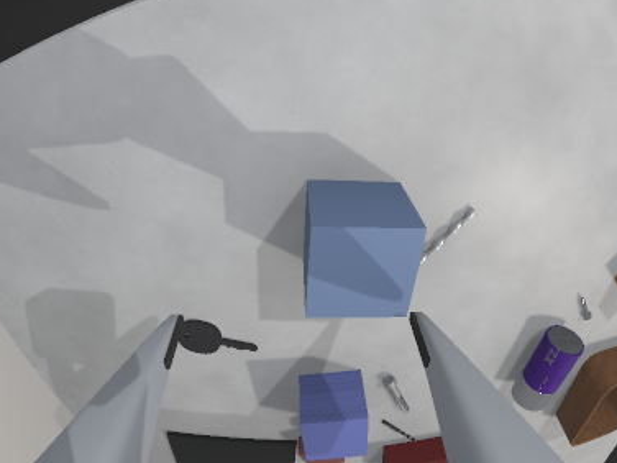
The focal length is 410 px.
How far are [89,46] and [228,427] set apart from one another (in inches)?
11.28

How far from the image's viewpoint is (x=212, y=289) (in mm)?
229

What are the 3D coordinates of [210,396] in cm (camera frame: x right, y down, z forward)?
(-7.0, 12.3, 28.0)

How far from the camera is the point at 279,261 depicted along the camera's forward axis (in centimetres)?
22.1

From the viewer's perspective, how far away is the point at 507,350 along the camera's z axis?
269 mm

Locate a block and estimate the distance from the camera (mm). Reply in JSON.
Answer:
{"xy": [360, 248], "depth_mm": 163}

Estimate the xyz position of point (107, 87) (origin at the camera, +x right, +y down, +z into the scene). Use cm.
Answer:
(-9.5, -6.7, 16.9)

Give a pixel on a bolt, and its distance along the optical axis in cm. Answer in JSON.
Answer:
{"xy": [401, 399], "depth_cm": 27.8}

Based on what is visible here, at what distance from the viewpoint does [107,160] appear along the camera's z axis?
188 mm

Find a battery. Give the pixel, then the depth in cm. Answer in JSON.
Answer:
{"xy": [547, 368], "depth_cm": 24.5}

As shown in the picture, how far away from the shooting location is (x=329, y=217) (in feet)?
0.538

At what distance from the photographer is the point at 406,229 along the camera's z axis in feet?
0.522

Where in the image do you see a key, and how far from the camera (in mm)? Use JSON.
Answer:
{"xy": [207, 339], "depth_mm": 245}

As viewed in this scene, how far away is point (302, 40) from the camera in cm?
16.4

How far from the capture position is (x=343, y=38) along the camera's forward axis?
0.539ft
